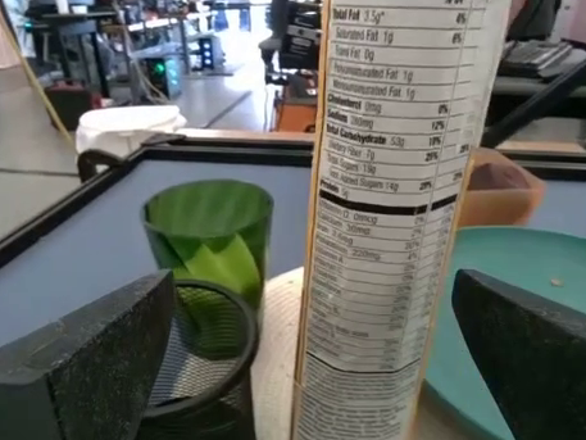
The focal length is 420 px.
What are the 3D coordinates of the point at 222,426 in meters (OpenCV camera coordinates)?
(-0.035, 0.102, 0.201)

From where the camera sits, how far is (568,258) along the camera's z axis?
1.267 ft

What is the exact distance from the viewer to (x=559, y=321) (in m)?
0.077

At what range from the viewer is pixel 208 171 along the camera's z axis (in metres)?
0.659

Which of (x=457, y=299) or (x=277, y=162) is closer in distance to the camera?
(x=457, y=299)

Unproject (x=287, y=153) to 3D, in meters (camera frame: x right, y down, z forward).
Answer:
(-0.009, -0.106, 0.666)

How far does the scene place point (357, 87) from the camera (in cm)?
9.9

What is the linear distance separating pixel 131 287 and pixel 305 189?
50.3 cm

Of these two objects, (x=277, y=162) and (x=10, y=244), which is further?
(x=277, y=162)

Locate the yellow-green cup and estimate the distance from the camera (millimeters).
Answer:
(208,240), 261 millimeters

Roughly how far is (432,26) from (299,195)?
47.8 cm

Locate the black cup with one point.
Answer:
[201,335]

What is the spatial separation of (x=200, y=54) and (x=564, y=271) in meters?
5.253

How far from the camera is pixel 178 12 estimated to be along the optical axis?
15.305ft

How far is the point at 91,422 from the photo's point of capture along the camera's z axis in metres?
0.068

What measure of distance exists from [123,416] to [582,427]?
82 mm

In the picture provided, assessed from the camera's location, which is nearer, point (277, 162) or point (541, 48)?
point (277, 162)

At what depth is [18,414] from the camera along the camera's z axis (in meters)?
0.052

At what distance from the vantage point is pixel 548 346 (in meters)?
0.076
